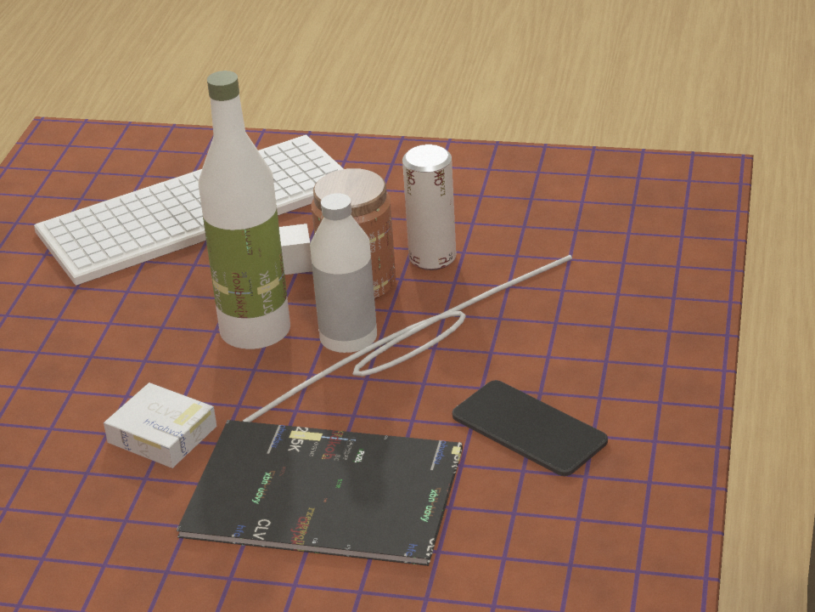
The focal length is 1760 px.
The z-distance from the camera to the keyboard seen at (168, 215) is 205 centimeters.
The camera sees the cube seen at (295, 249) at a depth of 195 centimeters.
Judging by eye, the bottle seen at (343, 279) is 179 centimeters from the camera.
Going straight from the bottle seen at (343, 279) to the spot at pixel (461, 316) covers 15 centimeters.
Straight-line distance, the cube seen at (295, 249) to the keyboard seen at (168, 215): 19 centimeters.
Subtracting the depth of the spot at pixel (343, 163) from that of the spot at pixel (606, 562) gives -58 centimeters.
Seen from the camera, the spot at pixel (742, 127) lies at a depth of 354 centimeters.
